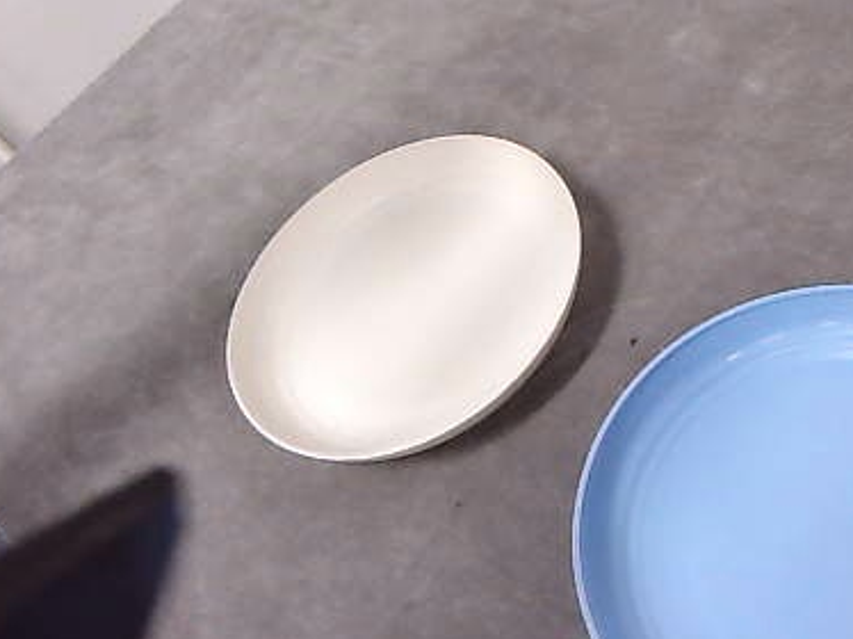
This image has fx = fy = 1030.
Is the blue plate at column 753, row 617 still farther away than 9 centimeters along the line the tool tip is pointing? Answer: yep
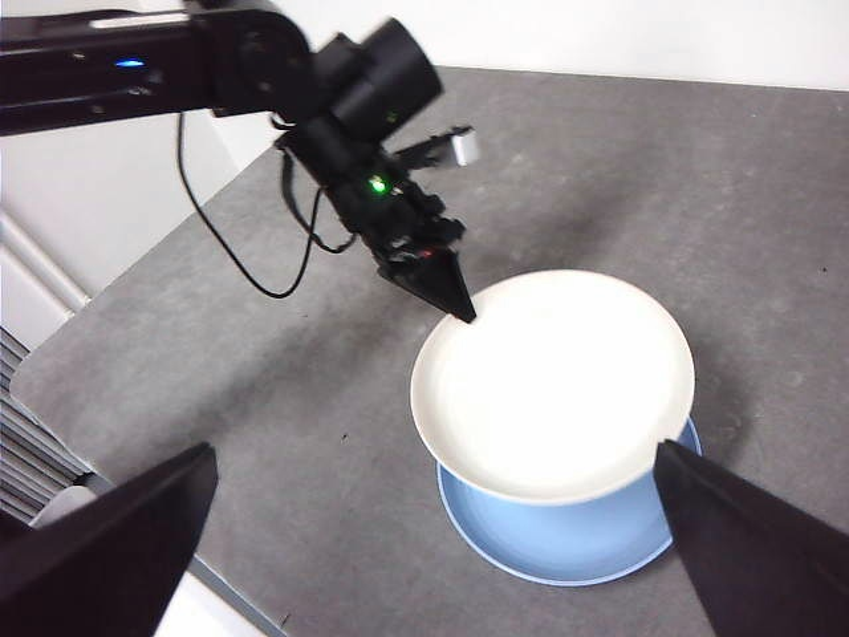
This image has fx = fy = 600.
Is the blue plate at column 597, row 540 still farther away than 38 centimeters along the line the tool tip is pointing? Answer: nope
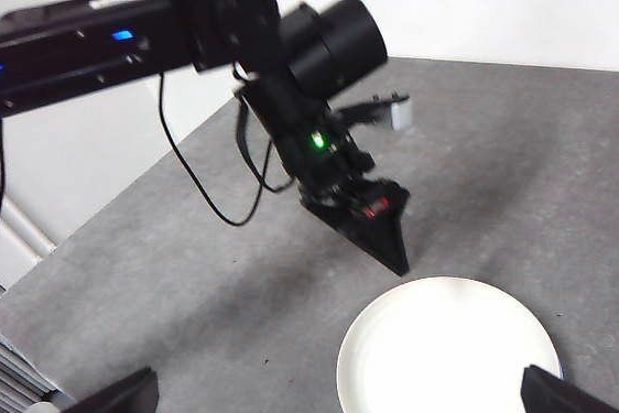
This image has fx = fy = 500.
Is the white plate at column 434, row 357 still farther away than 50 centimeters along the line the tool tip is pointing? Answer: nope
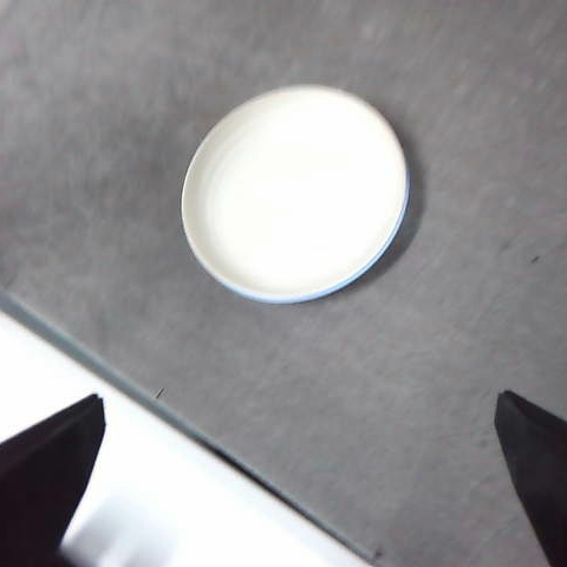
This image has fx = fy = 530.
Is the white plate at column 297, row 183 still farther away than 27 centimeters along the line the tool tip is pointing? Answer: yep
